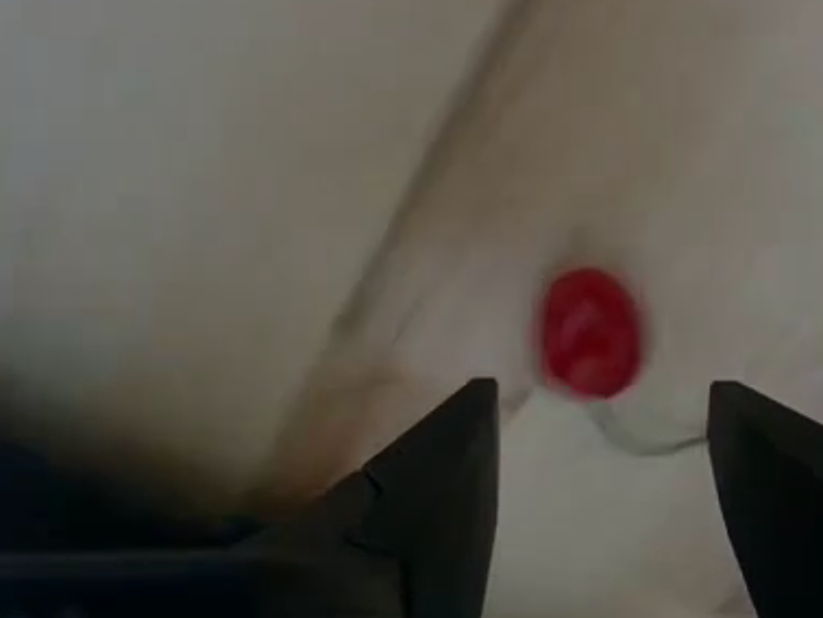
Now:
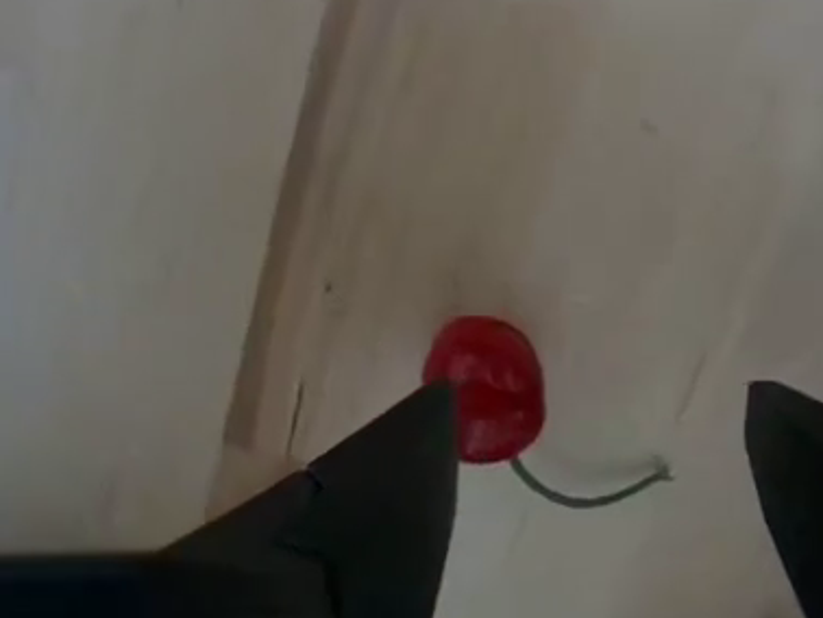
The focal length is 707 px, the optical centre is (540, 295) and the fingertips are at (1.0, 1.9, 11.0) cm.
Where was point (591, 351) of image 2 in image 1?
[686, 320]
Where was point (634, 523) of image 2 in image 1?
[680, 477]
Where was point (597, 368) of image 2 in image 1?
[688, 336]
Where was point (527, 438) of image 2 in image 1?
[623, 382]
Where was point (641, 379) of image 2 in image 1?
[722, 352]
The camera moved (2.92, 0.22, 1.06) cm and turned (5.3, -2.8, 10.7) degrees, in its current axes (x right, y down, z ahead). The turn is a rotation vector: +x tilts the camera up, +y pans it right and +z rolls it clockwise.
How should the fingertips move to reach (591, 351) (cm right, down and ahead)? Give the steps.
Match in image 1: (686, 320)
Lens distortion: small
With the camera's turn undone = (686, 320) rotated by (-5.3, 2.8, -10.7) degrees = (732, 355)
Disparity in x = 732 - 591 = 141 px
Pixels from centre = 732 - 540 = 192 px
Depth = (focal length * move right - pixels from centre * move ahead) / disparity = (707 * 2.92 - 192 * 1.06) / 141 = (2064.44 - 203.52) / 141 = 1860.92 / 141 = 13.2 cm
Right of the camera = (x - centre x) * depth / focal length = (591 - 540) * 13.2 / 707 = 1.0 cm
Down from the camera = (y - centre y) * depth / focal length = (351 - 295) * 13.2 / 707 = 1.0 cm
From the fingertips = (right, down, depth) - fingertips = (1.0, 1.0, 13.2) - (1.0, 1.9, 11.0) = (0.0, -0.9, 2.2) cm
Between the fingers? no
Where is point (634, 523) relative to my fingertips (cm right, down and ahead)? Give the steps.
Match in image 1: (680, 477)
Lens distortion: small
With the camera's turn undone = (680, 477) rotated by (-5.3, 2.8, -10.7) degrees = (759, 517)
Disparity in x = 759 - 634 = 125 px
Pixels from centre = 759 - 540 = 219 px
Depth = (focal length * move right - pixels from centre * move ahead) / disparity = (707 * 2.92 - 219 * 1.06) / 125 = (2064.44 - 232.14) / 125 = 1832.3 / 125 = 14.7 cm
Right of the camera = (x - centre x) * depth / focal length = (634 - 540) * 14.7 / 707 = 2.0 cm
Down from the camera = (y - centre y) * depth / focal length = (523 - 295) * 14.7 / 707 = 4.7 cm
From the fingertips = (right, down, depth) - fingertips = (2.0, 4.7, 14.7) - (1.0, 1.9, 11.0) = (1.0, 2.8, 3.7) cm
Between the fingers? no
